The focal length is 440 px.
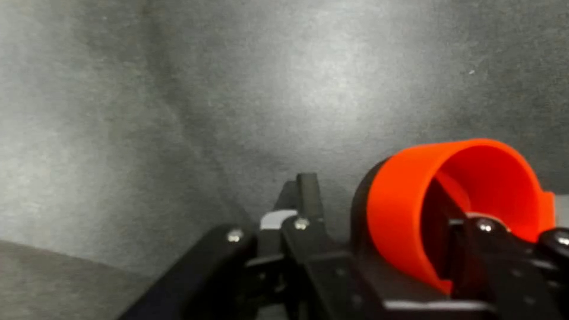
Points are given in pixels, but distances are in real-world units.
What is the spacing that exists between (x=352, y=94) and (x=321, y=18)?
3.4 centimetres

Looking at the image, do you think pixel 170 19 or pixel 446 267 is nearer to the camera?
pixel 446 267

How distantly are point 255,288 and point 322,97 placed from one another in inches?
3.50

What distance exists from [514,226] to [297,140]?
88 millimetres

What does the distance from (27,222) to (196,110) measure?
7.7 centimetres

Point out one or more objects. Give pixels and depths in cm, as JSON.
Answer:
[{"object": "red measuring cup", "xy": [396, 203], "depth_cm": 14.9}]

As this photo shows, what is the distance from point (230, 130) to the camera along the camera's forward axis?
174mm

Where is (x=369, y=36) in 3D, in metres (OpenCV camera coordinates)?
(0.036, -0.052, 0.181)

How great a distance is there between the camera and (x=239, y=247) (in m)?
0.112

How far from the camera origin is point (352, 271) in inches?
3.80

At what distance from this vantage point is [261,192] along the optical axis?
0.572 feet

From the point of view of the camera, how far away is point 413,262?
0.481 ft

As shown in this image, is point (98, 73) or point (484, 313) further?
point (98, 73)

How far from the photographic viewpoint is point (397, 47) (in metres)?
0.181

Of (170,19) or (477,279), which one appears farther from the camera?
(170,19)

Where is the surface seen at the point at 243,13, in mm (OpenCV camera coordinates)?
(-16, -60, 176)

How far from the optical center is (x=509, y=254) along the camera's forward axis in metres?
0.104

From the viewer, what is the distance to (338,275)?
9.5cm
